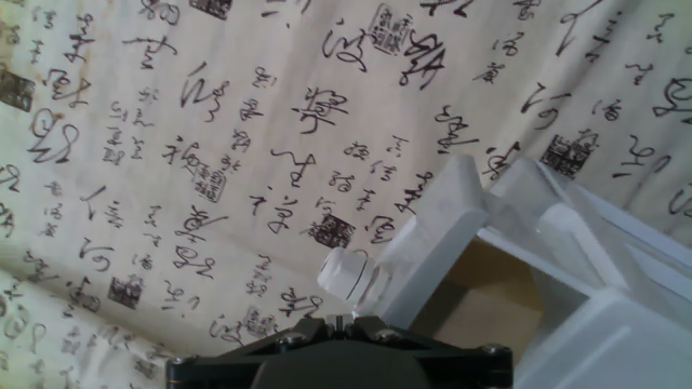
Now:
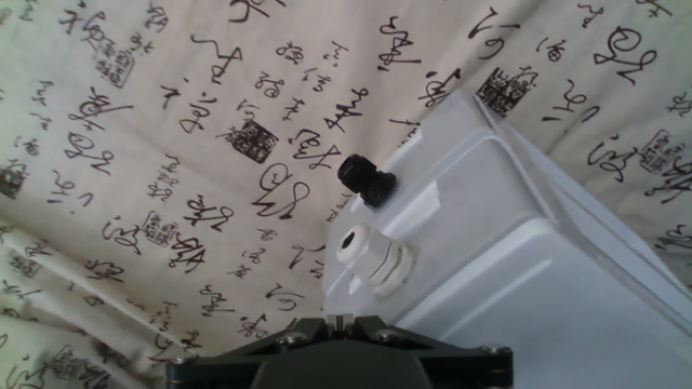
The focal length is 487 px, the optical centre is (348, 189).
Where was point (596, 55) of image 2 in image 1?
[655, 108]
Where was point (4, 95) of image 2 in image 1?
[123, 222]
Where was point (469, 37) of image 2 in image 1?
[522, 112]
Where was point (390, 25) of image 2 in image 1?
[444, 113]
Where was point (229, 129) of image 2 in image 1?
[311, 224]
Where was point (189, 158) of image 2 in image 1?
[279, 255]
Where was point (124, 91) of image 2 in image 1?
[219, 204]
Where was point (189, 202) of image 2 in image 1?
[283, 295]
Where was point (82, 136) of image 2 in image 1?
[187, 248]
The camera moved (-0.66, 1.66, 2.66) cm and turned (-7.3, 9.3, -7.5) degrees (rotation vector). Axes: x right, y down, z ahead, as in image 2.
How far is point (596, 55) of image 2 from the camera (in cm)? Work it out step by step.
Match in image 1: (655, 108)
Lens distortion: small
Corrected for the turn = (655, 108) rotated by (7.3, -9.3, 7.5) degrees = (571, 86)
Shift in y = 86 - 55 = 31 px
Pixels from centre = 86 - 189 = -103 px
Depth = (focal length * move down - pixels from centre * move ahead) / shift = (487 * 1.66 - (-103) * 2.66) / 31 = (808.42 - (-273.98)) / 31 = 1082.4 / 31 = 34.9 cm
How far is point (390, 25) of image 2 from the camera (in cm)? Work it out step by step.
Match in image 1: (444, 113)
Lens distortion: small
Corrected for the turn = (444, 113) rotated by (7.3, -9.3, 7.5) degrees = (379, 58)
Shift in y = 58 - 25 = 33 px
Pixels from centre = 58 - 189 = -131 px
Depth = (focal length * move down - pixels from centre * move ahead) / shift = (487 * 1.66 - (-131) * 2.66) / 33 = (808.42 - (-348.46)) / 33 = 1156.88 / 33 = 35.1 cm
